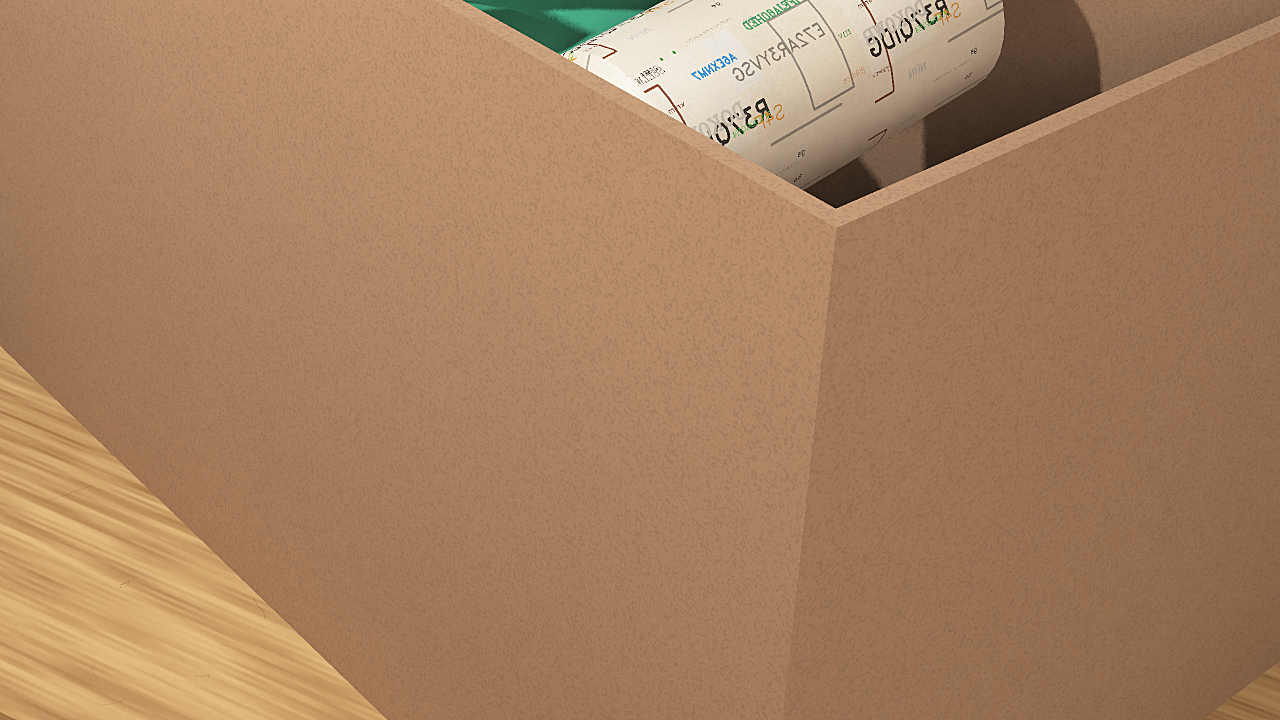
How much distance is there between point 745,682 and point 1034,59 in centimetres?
29.1

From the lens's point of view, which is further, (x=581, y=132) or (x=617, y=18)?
(x=617, y=18)

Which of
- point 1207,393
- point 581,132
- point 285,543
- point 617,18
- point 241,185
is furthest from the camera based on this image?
point 617,18

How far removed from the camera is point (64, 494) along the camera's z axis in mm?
607

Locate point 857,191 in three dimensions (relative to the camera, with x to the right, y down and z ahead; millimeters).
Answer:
(77, -60, 697)

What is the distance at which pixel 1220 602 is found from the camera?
20.22 inches

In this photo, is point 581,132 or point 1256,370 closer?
point 581,132

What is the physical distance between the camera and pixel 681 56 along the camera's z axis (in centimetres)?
51.2

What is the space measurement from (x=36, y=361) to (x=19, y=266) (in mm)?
36

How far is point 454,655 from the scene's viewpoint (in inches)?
19.18

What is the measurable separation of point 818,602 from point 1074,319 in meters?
0.08

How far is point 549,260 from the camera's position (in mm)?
392

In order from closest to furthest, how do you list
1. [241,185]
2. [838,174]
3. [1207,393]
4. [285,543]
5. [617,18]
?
1. [1207,393]
2. [241,185]
3. [285,543]
4. [617,18]
5. [838,174]

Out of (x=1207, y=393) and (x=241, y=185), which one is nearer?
(x=1207, y=393)

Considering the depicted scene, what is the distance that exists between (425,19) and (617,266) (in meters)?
0.07

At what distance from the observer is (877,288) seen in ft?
1.11

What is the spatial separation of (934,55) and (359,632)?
22.4cm

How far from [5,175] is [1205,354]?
369 millimetres

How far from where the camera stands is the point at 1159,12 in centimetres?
57.2

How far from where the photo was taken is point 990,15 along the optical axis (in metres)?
0.56

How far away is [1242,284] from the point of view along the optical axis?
0.43 metres

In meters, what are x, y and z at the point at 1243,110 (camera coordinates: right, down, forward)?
(0.122, -0.050, 0.399)

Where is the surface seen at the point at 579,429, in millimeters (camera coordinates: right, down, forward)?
(-12, 14, 406)
